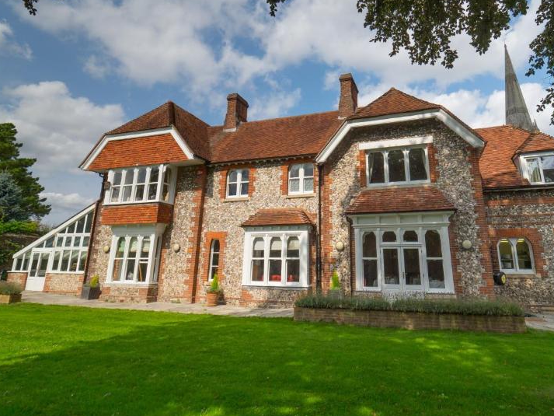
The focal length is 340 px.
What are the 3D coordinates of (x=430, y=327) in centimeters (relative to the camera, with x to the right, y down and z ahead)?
(476, 365, 1045)

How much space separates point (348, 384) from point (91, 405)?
3.70 meters

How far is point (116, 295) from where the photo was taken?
1905 cm

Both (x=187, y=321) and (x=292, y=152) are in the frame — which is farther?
(x=292, y=152)

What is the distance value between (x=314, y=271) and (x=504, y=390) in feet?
34.5

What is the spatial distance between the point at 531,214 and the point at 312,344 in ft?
40.4

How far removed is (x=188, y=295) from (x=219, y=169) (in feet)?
21.3

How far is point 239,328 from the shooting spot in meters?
10.8

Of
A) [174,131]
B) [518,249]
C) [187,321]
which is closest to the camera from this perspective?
[187,321]

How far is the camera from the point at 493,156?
54.7 ft

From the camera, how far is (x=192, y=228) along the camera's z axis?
60.2 feet

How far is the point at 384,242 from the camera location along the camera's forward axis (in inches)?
551

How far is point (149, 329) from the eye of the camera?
10.9 metres

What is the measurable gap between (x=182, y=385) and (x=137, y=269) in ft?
46.4

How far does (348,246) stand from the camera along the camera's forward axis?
1499cm

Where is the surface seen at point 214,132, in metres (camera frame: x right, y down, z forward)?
(-3.85, -4.88, 21.98)

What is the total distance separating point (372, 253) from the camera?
1441 centimetres

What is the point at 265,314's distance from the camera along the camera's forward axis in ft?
46.2

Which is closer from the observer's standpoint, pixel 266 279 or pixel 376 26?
pixel 376 26

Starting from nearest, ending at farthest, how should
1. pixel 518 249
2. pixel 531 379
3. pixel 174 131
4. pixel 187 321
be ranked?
pixel 531 379, pixel 187 321, pixel 518 249, pixel 174 131

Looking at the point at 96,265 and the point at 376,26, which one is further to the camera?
the point at 96,265

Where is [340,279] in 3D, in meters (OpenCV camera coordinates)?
(2.82, 3.02, 14.83)

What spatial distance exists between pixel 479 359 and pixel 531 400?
2.18 metres
